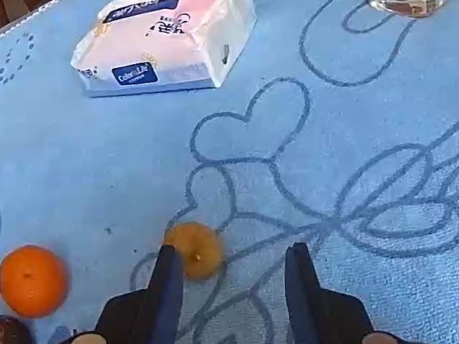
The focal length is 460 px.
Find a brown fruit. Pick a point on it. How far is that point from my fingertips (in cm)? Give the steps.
Where the fingertips would meet: at (237, 267), depth ~ 12.9 cm
Brown fruit: at (201, 249), depth ~ 20.2 cm
Forward = object depth - fingertip depth = 20.2 - 12.9 = 7.3 cm
Right of the fingertips ~ -1.5 cm
Down from the fingertips ~ 1.2 cm
Total distance = sqrt(forward**2 + right**2 + down**2) = sqrt(7.3**2 + (-1.5)**2 + 1.2**2) = 7.5 cm
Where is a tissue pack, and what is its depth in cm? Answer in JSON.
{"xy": [177, 40], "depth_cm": 29.7}
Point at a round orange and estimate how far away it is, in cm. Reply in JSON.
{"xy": [32, 276], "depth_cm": 21.5}
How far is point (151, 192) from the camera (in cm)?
26.5
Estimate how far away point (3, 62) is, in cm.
50.3
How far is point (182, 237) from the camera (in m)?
0.204
